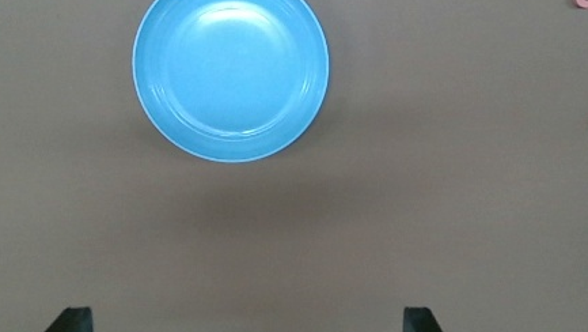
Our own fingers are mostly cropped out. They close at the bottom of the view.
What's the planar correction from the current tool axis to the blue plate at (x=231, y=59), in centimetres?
left: 4.3 centimetres, up: 9.0 centimetres

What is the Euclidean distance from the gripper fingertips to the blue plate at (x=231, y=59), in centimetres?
40.6 centimetres

